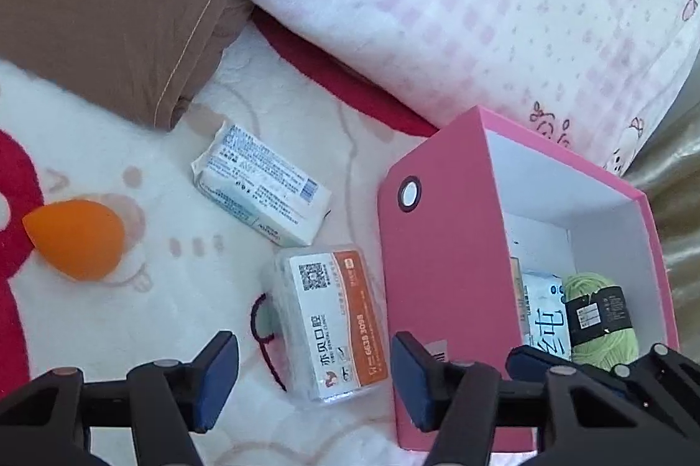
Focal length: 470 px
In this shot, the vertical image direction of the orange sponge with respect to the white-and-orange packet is up.
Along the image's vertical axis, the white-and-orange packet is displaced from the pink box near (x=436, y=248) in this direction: down.
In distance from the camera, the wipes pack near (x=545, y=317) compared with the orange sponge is farther.
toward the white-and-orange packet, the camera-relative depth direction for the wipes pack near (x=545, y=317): closer
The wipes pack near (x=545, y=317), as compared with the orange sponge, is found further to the right in the image.
